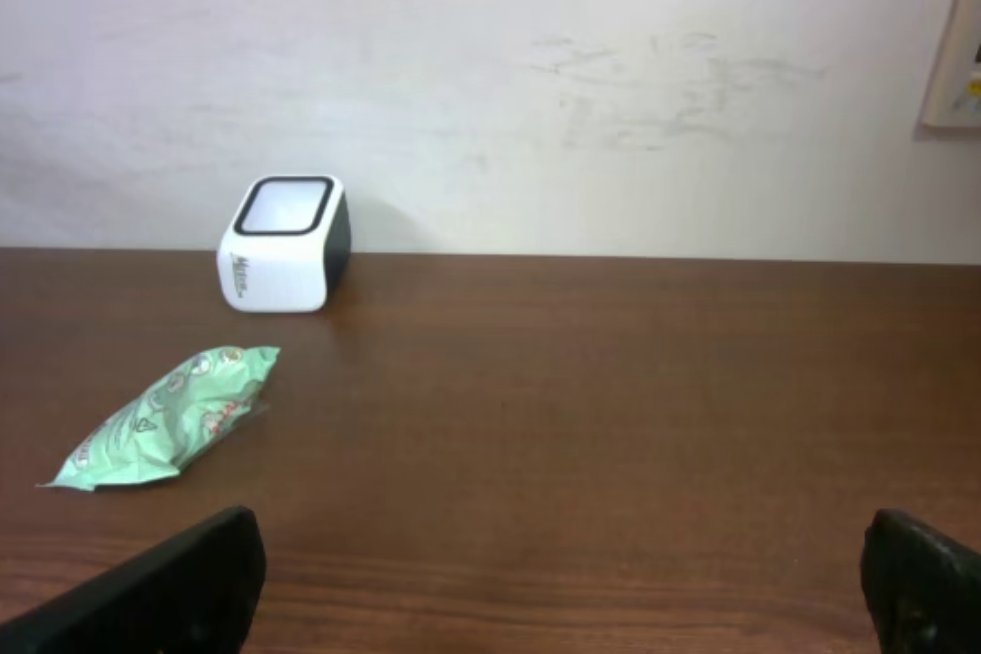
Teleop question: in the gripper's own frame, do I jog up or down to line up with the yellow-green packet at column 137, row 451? It's down in the gripper's frame.
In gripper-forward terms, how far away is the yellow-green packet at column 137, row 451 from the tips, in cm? Around 18.6 centimetres forward.
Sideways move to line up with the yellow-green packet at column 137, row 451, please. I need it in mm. It's 227 millimetres left.
